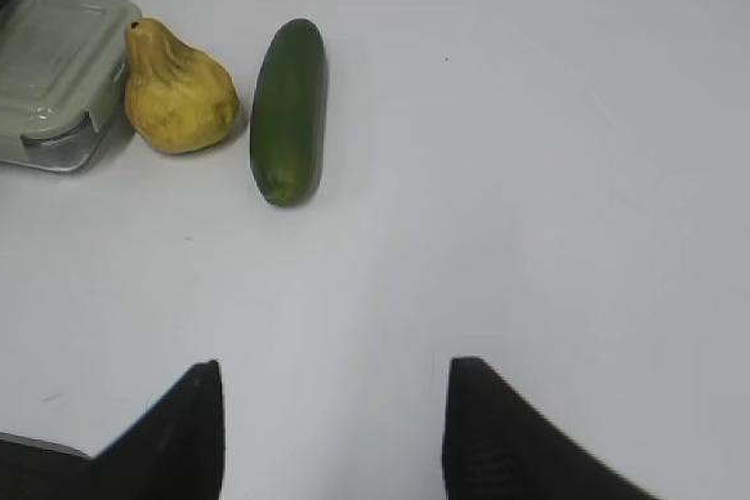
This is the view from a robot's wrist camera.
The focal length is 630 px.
Query: Where should a text box go to avoid covering the pear, left or right?
Result: Right
Query: With the gripper at the image centre, which of its sides is more likely to bump the pear, right or left?
Result: Left
